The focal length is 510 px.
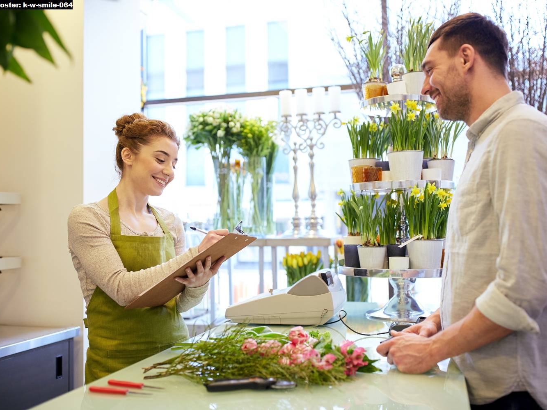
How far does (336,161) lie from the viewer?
4.23 m

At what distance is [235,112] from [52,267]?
177 centimetres

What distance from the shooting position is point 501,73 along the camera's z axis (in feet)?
4.42

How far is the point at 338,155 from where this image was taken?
4229 millimetres

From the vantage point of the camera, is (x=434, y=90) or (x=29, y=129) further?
(x=29, y=129)

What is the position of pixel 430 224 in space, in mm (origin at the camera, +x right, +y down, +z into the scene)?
(629, 78, 2018)

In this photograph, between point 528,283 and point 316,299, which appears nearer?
point 528,283

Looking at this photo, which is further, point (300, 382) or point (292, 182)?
point (292, 182)

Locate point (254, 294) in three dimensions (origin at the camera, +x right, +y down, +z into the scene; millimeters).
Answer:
(-162, 773, 4379)

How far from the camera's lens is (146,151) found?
191cm

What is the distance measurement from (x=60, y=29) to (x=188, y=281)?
1850 mm

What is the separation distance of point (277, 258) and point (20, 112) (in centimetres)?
218

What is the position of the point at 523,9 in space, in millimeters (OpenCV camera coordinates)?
(1467, -1148, 2951)

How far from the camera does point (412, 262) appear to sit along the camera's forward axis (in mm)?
2052

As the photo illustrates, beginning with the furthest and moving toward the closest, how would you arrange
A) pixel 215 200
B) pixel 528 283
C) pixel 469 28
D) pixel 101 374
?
pixel 215 200 → pixel 101 374 → pixel 469 28 → pixel 528 283

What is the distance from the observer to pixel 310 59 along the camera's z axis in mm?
4358

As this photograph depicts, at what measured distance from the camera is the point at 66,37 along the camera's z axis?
2.77 meters

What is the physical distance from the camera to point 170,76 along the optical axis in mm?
4710

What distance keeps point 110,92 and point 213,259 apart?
1692 mm

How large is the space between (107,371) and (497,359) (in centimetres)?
126

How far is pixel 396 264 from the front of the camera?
203 centimetres

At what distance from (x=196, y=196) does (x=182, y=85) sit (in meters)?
1.08

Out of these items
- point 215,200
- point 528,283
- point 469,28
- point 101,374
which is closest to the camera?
point 528,283
